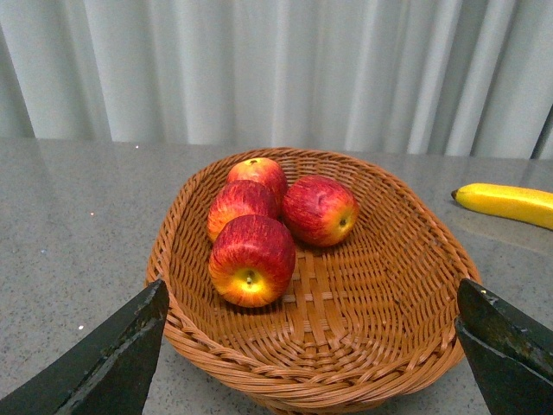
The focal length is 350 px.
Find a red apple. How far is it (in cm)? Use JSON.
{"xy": [240, 198], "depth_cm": 30.7}
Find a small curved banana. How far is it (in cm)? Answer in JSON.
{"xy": [519, 203], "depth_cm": 42.7}
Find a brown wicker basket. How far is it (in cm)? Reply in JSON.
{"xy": [358, 335], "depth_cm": 25.7}
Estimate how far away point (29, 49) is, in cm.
58.9
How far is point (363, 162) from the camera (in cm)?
42.0
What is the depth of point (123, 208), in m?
0.435
